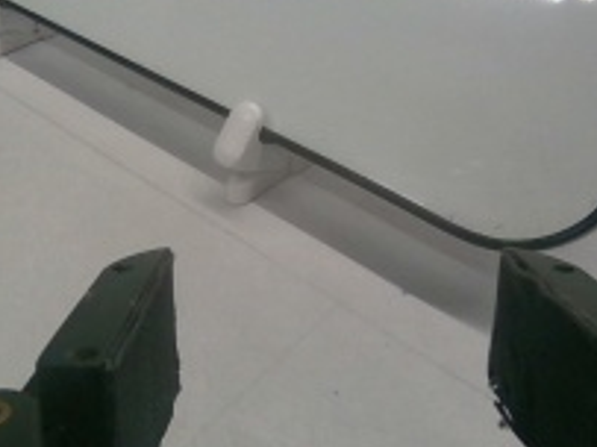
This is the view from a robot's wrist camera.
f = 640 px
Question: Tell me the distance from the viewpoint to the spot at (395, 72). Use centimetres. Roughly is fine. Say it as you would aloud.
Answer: nineteen centimetres

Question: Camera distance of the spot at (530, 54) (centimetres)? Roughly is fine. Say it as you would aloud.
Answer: eighteen centimetres

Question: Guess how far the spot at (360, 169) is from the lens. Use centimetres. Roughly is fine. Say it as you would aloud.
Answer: twenty centimetres

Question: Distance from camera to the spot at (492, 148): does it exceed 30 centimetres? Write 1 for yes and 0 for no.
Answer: 0

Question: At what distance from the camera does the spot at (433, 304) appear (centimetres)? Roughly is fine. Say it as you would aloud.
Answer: twenty centimetres

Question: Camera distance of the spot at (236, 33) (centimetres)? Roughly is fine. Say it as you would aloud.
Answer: twenty-three centimetres

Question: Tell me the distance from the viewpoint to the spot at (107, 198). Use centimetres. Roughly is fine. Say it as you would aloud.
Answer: twenty-three centimetres

